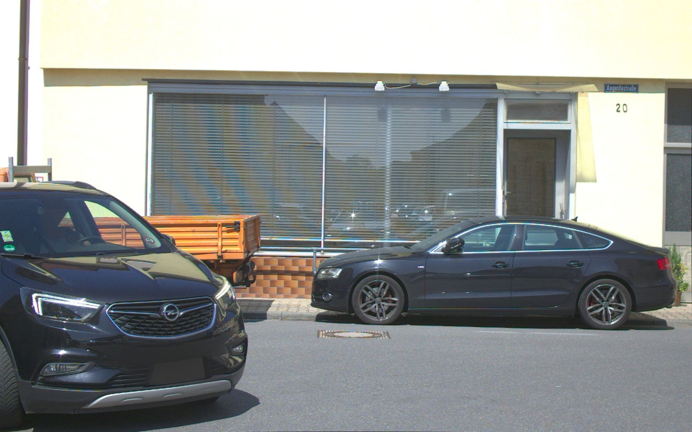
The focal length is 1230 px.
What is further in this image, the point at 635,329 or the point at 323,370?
the point at 635,329

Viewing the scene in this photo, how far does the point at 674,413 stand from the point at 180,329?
3.87m

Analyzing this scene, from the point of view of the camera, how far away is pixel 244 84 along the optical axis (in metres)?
18.2

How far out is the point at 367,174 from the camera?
72.7ft

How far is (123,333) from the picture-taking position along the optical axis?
765cm

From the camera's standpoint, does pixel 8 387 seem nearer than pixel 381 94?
Yes

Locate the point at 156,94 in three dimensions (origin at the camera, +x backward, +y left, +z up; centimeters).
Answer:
(-1824, 276, 172)

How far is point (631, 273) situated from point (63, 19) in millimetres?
8912

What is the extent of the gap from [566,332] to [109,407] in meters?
8.25

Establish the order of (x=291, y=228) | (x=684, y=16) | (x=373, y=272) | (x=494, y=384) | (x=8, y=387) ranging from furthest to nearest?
(x=291, y=228), (x=684, y=16), (x=373, y=272), (x=494, y=384), (x=8, y=387)

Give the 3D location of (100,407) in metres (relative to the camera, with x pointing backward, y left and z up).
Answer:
(-7.67, 1.51, -1.21)

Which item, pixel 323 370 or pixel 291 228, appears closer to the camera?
pixel 323 370

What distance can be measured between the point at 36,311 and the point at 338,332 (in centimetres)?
639

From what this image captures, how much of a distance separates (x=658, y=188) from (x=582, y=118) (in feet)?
4.93

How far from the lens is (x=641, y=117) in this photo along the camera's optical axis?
18037mm

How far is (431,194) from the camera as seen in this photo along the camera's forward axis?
22145 millimetres

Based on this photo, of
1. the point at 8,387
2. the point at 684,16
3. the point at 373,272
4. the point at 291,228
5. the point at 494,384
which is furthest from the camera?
the point at 291,228

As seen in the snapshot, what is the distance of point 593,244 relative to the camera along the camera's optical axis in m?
15.5

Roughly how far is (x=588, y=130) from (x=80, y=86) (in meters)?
7.50

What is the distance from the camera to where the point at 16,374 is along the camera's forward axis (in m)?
7.87

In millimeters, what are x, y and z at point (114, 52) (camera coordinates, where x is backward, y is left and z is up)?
(-18075, 3361, 2311)

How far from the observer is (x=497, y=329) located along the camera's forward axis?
14870 mm

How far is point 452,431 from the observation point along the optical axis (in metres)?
8.20
